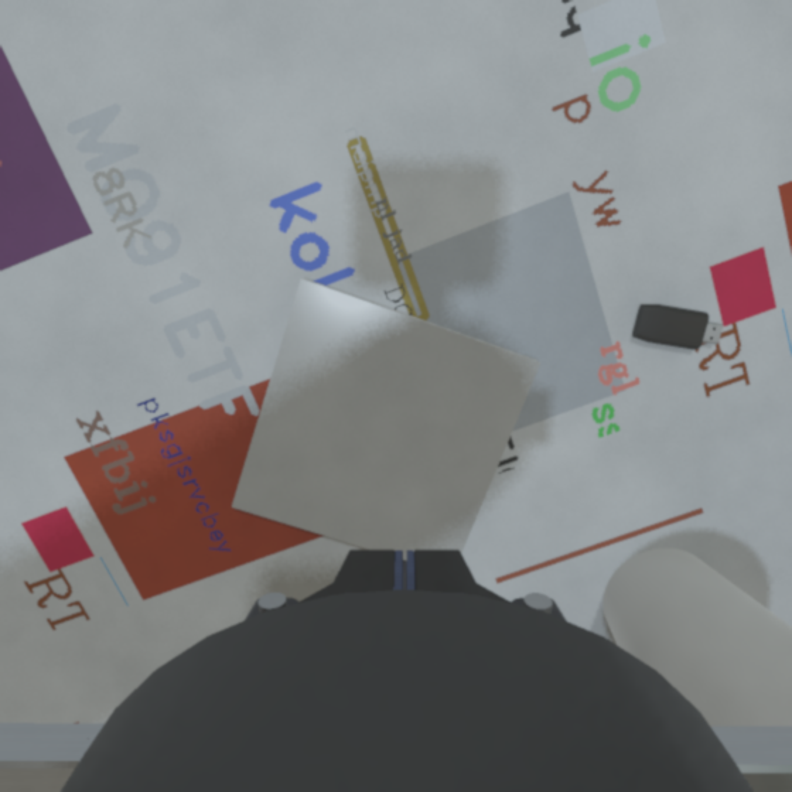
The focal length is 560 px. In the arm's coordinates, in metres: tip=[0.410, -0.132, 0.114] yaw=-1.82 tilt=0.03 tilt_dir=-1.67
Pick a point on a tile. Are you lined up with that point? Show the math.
Tile: at (381, 424)
Spot straight below the gripper: (395, 424)
Error right in the picture ~ -0.005 m
Error up in the picture ~ 0.000 m
Picture right, in the arm's axes = (cos(yaw), sin(yaw)) = (cos(-1.82), sin(-1.82)) = (-0.247, -0.969)
Picture up, in the arm's axes = (-sin(yaw), cos(yaw)) = (0.969, -0.247)
Move = error right * picture right + error up * picture up = -0.005 * (-0.247, -0.969) + 0.000 * (0.969, -0.247) = (0.001, 0.005) m
New position = tip + move = (0.410, -0.132) + (0.001, 0.005) = (0.411, -0.127) m
Distance to move = sqrt(0.001**2 + 0.005**2) = 0.005 m
Lined up (within 0.02 m)? 0.005 < 0.02, so yes
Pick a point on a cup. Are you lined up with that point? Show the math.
Cup: at (703, 637)
Spot straight below the gripper: (395, 424)
Error right in the picture ~ 0.099 m
Error up in the picture ~ -0.058 m
Picture right, in the arm's axes = (cos(yaw), sin(yaw)) = (cos(-1.82), sin(-1.82)) = (-0.247, -0.969)
Picture up, in the arm's axes = (-sin(yaw), cos(yaw)) = (0.969, -0.247)
Move = error right * picture right + error up * picture up = 0.099 * (-0.247, -0.969) + (-0.058) * (0.969, -0.247) = (-0.081, -0.082) m
New position = tip + move = (0.410, -0.132) + (-0.081, -0.082) = (0.329, -0.214) m
Distance to move = sqrt((-0.081)**2 + (-0.082)**2) = 0.115 m
Lined up (within 0.02 m)? 0.115 >= 0.02, so no
